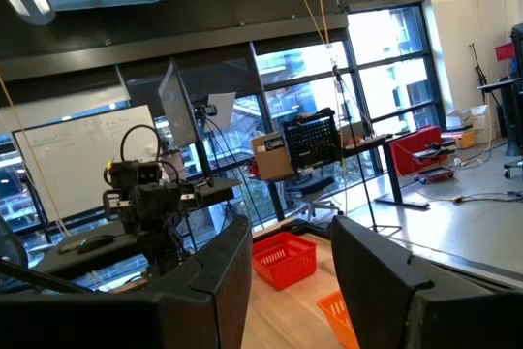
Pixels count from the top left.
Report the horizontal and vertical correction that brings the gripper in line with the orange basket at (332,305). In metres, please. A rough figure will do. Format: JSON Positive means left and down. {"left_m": -0.08, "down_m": 0.26}
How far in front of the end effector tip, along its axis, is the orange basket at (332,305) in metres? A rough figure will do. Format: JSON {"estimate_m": 0.24}
